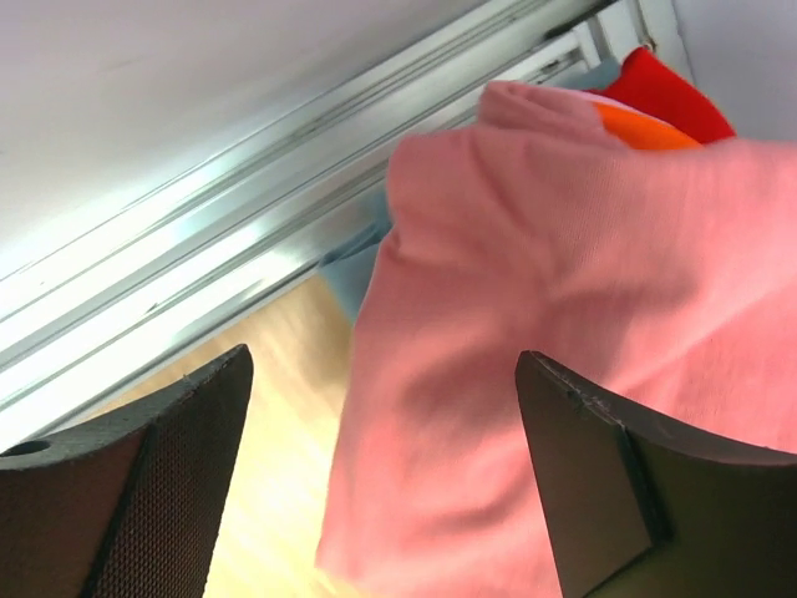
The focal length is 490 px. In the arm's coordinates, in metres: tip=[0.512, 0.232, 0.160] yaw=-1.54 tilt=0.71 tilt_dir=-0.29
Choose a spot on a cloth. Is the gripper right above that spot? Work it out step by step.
Cloth: pixel (649, 87)
Going straight down, the gripper lands at: (368, 336)
Offset right in the picture ≈ 0.142 m
Offset up in the picture ≈ 0.100 m
Picture right, in the arm's axes = (cos(yaw), sin(yaw)) = (cos(-1.54), sin(-1.54)) = (0.031, -1.000)
Picture up, in the arm's axes = (-sin(yaw), cos(yaw)) = (1.000, 0.031)
Move = offset right × picture right + offset up × picture up = 0.142 × (0.031, -1.000) + 0.100 × (1.000, 0.031) = (0.104, -0.139) m
Target = tip + move = (0.512, 0.232) + (0.104, -0.139) = (0.616, 0.093) m
Length of the move = √(0.104² + (-0.139)²) = 0.174 m
Lined up (within 0.02 m)? 0.174 ≥ 0.02, so no
